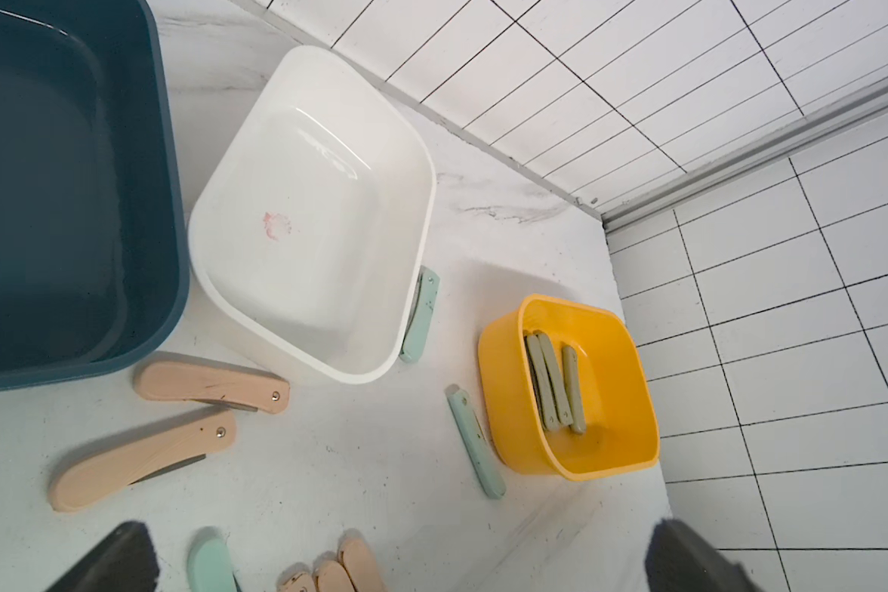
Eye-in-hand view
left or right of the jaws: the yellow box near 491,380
right
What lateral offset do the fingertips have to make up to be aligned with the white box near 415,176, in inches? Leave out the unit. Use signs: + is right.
+1.0
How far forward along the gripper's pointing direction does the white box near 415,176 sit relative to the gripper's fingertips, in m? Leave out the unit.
0.383
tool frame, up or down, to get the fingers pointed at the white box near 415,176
down
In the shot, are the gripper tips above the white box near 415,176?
no
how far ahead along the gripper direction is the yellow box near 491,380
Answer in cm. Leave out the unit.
32.1
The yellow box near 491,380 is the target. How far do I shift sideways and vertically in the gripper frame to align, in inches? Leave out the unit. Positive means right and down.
(+3.8, +9.1)
